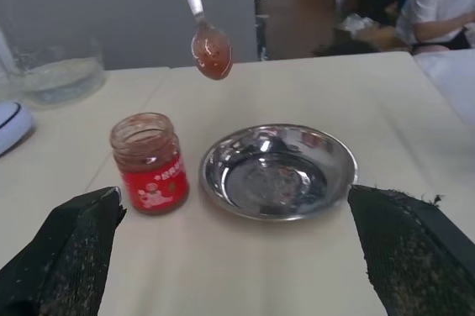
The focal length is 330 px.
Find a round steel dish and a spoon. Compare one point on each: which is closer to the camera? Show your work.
Round steel dish: pixel (279, 171), depth ≈ 32.5 cm
Spoon: pixel (210, 44), depth ≈ 22.8 cm
Comparison: 22.8 < 32.5
Closer to the camera: spoon
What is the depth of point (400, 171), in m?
0.31
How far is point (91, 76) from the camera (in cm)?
56.8
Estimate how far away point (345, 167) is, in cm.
29.8
